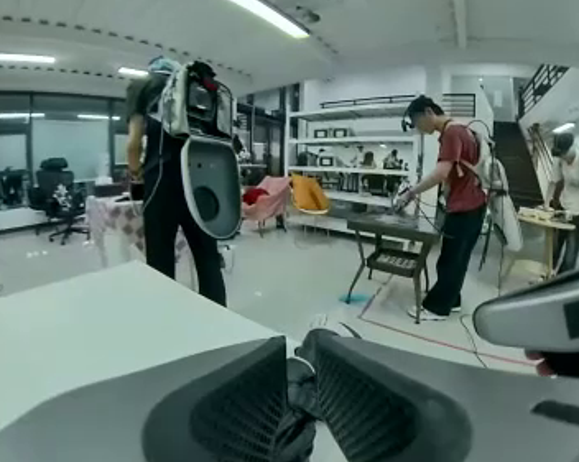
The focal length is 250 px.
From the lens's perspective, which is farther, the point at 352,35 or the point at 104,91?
the point at 104,91

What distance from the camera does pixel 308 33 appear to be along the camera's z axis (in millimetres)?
2231

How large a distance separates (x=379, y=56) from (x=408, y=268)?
128.15 inches

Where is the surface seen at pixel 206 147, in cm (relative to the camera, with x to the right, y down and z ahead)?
(-36.6, -36.6, 102.3)

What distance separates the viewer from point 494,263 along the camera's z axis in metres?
2.457

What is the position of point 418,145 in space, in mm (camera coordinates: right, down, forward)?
(1673, -1098, 2872)

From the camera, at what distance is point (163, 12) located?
2.132m

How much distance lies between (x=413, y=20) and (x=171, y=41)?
331.0 centimetres

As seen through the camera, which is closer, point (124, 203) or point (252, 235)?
point (124, 203)

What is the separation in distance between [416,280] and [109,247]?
2.157m

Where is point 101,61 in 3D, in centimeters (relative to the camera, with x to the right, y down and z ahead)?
(-301.8, -263.8, 288.4)

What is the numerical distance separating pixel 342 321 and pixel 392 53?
3.643m

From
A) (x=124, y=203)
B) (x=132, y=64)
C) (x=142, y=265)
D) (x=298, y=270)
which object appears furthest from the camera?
(x=132, y=64)

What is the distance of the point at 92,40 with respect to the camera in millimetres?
2255

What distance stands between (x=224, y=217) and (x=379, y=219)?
3.586 ft

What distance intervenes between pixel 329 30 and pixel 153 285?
360.7 centimetres

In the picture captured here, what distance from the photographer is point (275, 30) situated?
2731 mm

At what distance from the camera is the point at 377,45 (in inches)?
114.87

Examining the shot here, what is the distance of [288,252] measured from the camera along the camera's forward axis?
297.0 centimetres

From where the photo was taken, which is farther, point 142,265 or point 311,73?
point 311,73

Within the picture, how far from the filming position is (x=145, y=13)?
82.76 inches

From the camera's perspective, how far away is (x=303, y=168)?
3.595m

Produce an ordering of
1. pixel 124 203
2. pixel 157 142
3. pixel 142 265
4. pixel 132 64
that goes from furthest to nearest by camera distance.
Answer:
pixel 132 64, pixel 124 203, pixel 157 142, pixel 142 265
